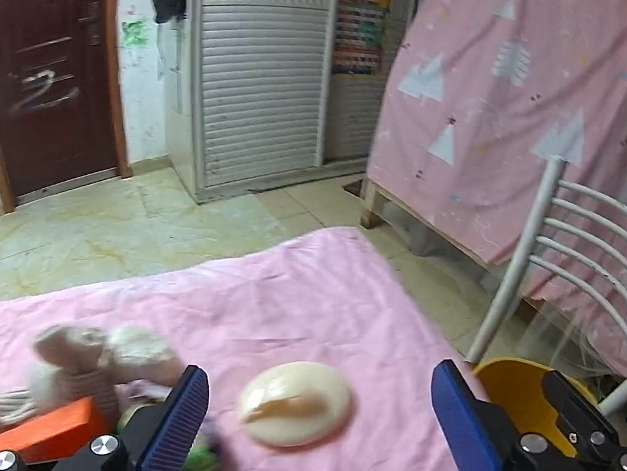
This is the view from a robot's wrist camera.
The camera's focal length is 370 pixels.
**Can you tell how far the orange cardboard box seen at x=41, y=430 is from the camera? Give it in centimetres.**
roughly 15.1 centimetres

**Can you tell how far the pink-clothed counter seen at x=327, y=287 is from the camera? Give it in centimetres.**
roughly 32.0 centimetres

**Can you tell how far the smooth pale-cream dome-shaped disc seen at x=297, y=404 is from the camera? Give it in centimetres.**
roughly 22.4 centimetres

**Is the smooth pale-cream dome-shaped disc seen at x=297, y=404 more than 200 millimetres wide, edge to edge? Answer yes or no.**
no

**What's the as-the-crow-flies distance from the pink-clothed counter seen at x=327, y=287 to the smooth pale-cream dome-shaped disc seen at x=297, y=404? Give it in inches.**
roughly 4.8 inches

